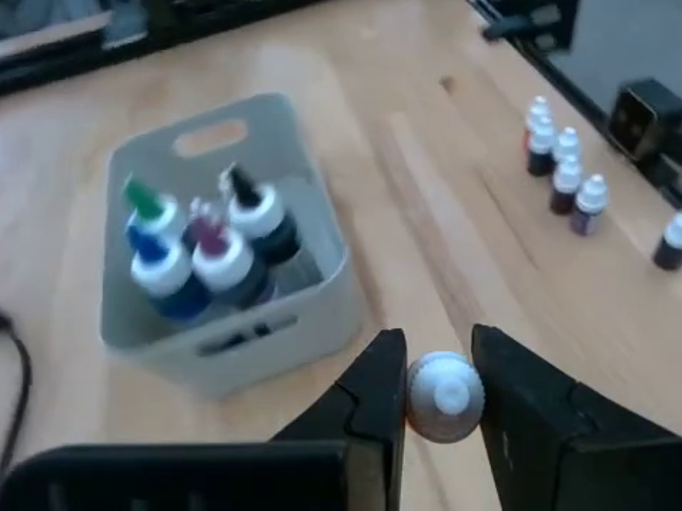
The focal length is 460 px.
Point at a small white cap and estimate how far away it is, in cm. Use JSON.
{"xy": [592, 194], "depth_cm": 30.2}
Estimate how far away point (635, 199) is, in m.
0.35
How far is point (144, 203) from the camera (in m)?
0.24
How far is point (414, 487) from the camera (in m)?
0.25
